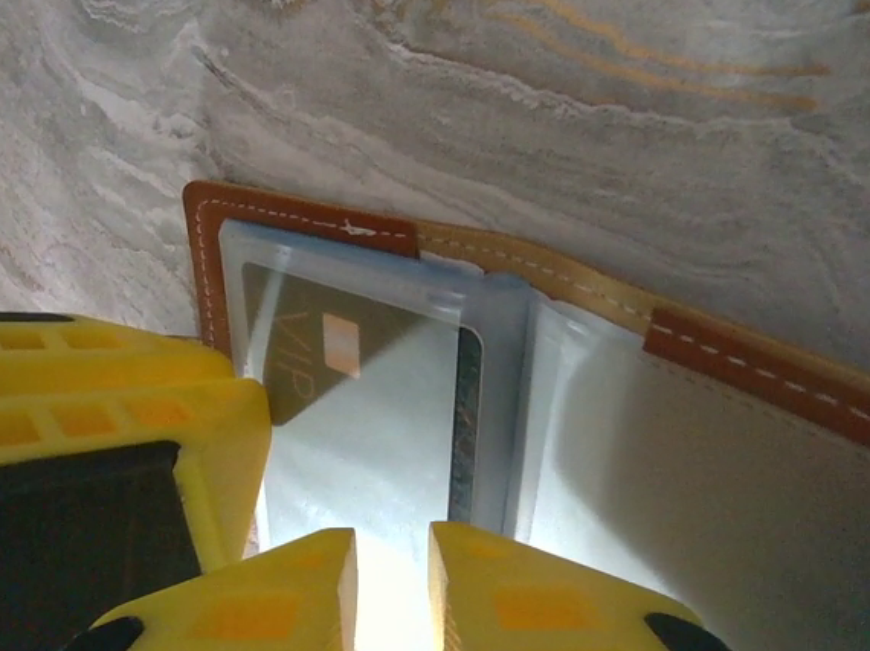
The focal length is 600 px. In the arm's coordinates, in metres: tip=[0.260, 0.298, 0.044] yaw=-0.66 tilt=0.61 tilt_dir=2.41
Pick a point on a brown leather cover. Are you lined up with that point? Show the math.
Brown leather cover: pixel (828, 394)
Spot straight below the gripper: (437, 504)
Error right in the image ≈ 0.049 m
Error up in the image ≈ 0.032 m
Image right, in the arm's axes = (cos(yaw), sin(yaw)) = (cos(-0.66), sin(-0.66)) = (0.790, -0.613)
Image up, in the arm's axes = (-sin(yaw), cos(yaw)) = (0.613, 0.790)
Move = error right * image right + error up * image up = 0.049 * (0.790, -0.613) + 0.032 * (0.613, 0.790) = (0.058, -0.005) m
Goal = tip + move = (0.260, 0.298) + (0.058, -0.005) = (0.318, 0.293) m
Length of the move = sqrt(0.058^2 + (-0.005)^2) = 0.058 m
Lined up (within 0.02 m)? 0.058 >= 0.02, so no
